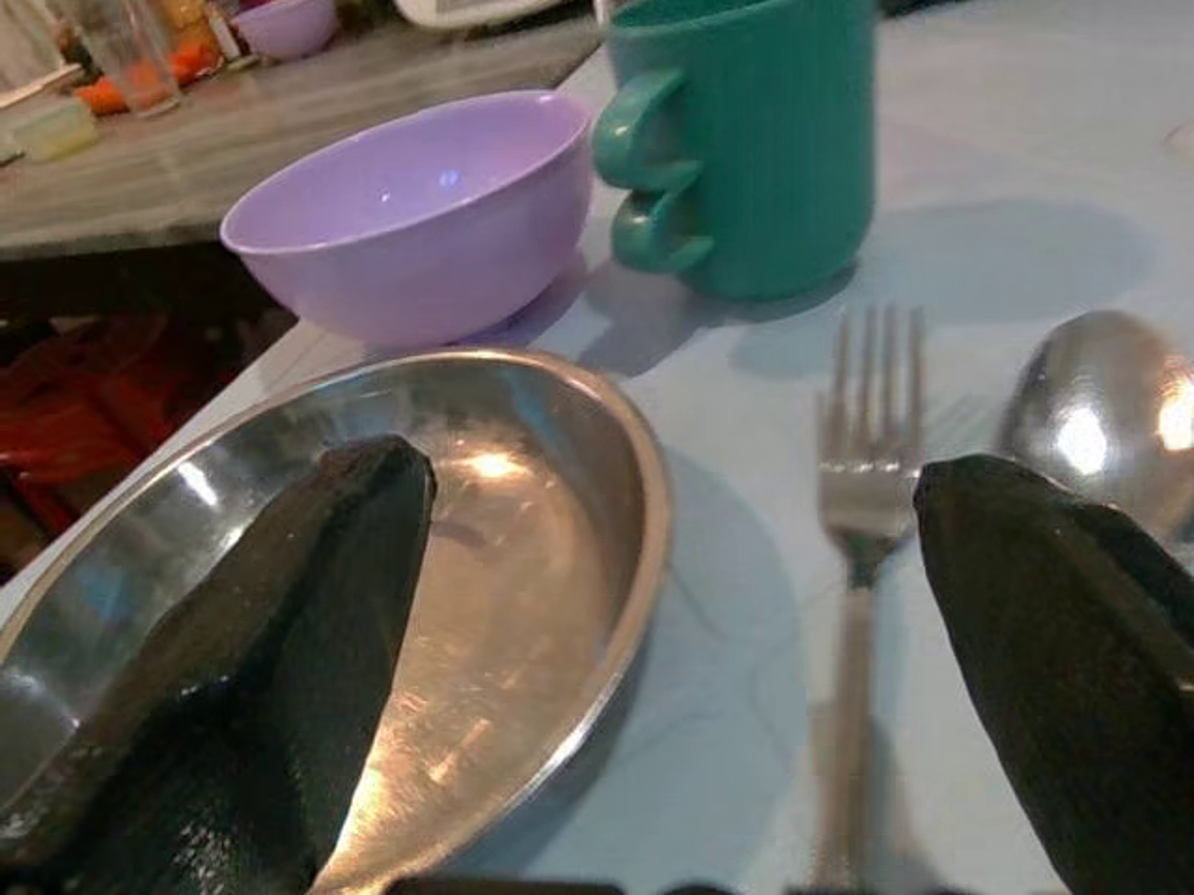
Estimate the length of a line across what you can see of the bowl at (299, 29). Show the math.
Physical span ≈ 11.6 cm
Edges: (239, 29), (334, 29)
Span in the image = 334 − 239 = 95 px
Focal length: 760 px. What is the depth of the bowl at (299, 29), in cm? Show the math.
Distance from the camera = focal length × physical span ÷ span in the image = 760 × 11.6 ÷ 95 = 92.8 cm
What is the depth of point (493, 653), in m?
0.168
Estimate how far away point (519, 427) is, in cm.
20.2
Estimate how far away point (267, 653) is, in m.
0.060
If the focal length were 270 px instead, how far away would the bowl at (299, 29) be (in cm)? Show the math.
Distance from the camera = focal length × physical span ÷ span in the image = 270 × 11.6 ÷ 95 = 33.0 cm
